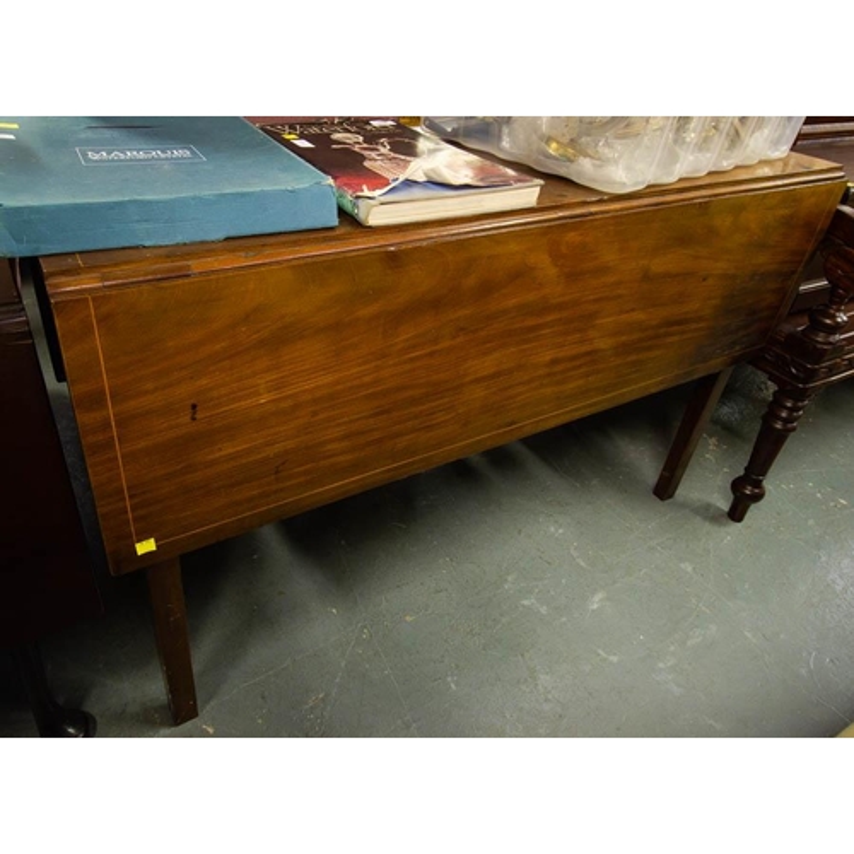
Q: Determine the length of the book seen at column 402, row 171. (in centimeters)
A: 29.9 cm
Q: I'd like the real length of the plastic storage container, please. (in centimeters)
A: 45.1 cm
